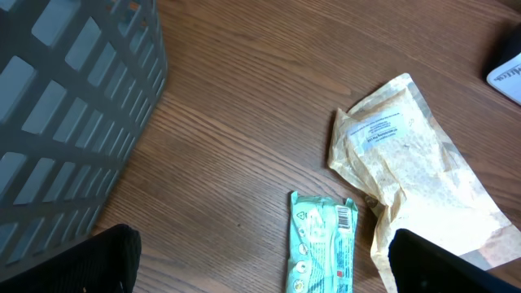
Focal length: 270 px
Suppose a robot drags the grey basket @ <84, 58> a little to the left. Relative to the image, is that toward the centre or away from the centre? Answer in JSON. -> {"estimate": "away from the centre"}
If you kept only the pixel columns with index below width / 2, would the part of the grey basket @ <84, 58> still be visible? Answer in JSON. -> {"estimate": "yes"}
